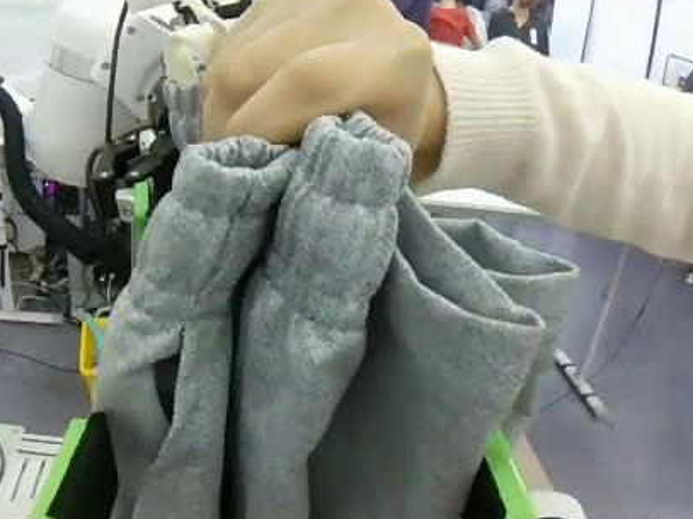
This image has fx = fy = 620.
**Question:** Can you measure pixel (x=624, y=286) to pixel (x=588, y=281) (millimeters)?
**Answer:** around 229 mm

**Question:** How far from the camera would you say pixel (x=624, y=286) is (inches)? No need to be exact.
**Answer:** around 136 in

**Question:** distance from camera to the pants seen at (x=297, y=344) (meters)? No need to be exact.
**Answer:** around 0.11 m

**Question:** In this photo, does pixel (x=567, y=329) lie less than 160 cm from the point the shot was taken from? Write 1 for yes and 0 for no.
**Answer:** 0

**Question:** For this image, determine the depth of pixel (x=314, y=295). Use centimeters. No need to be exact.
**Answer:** around 11 cm

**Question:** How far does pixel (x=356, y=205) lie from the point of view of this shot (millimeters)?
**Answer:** around 111 mm

